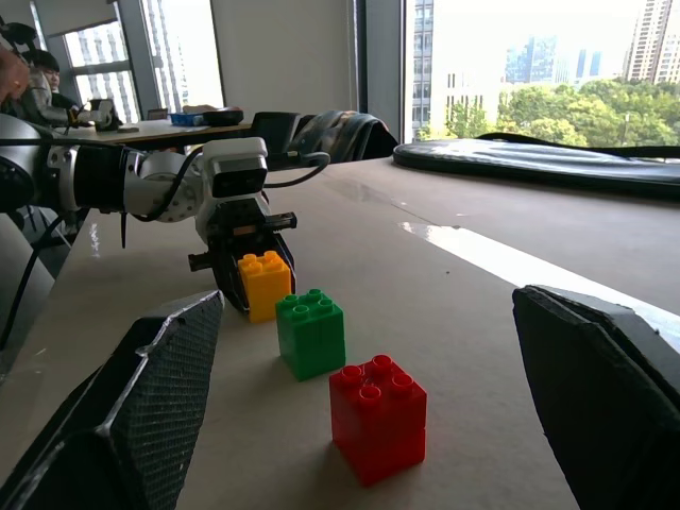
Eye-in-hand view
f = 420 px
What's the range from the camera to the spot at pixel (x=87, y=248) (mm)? I'd estimate 462 millimetres.
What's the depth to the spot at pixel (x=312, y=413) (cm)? 21.6 centimetres, roughly.
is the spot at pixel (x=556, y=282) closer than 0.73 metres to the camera yes
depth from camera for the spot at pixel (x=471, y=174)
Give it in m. About 0.730 metres from the camera.
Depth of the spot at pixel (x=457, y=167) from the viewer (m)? Around 0.748 metres.
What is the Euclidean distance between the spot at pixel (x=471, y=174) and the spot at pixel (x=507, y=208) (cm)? That's roughly 22.2 centimetres.
